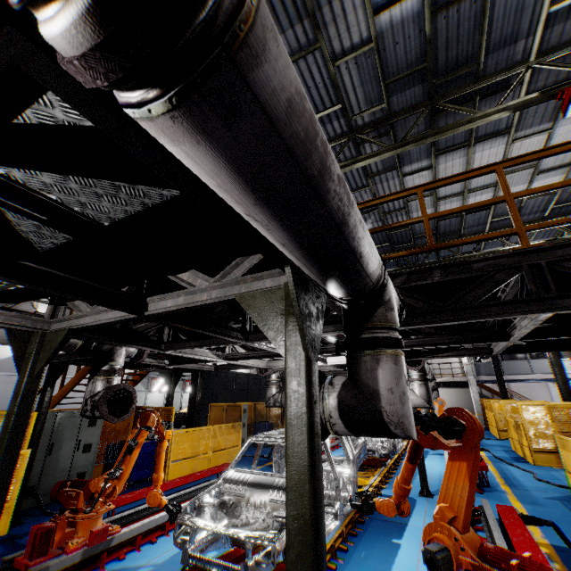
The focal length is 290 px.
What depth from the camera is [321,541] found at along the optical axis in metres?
1.69

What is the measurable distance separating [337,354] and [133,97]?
2346 mm

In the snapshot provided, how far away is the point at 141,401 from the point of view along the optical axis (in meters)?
23.9

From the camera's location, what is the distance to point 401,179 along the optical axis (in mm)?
9305

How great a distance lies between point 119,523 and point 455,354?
794 centimetres

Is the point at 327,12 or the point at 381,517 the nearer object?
the point at 327,12

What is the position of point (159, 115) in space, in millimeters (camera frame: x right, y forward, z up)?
(-334, 756, 450)

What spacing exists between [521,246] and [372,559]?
5.40m

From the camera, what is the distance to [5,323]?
3650mm

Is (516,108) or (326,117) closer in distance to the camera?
(516,108)

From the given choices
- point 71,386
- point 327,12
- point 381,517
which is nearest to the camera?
point 327,12

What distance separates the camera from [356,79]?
6434 millimetres

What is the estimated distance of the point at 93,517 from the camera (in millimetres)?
4738

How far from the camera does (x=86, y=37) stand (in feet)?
1.93

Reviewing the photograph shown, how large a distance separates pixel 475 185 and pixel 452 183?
707 centimetres

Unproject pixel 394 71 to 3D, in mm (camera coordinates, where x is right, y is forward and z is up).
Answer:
(2403, 6277, 4698)

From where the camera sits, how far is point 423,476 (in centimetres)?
788

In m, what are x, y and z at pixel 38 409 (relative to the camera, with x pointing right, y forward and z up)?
(-5.96, 6.90, -3.01)

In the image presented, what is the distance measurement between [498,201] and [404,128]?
16.1ft

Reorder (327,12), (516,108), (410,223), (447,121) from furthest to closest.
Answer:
(447,121) → (516,108) → (327,12) → (410,223)

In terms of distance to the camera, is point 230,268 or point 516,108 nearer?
point 230,268

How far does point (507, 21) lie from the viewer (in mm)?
5453

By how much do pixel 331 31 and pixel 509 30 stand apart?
349 cm
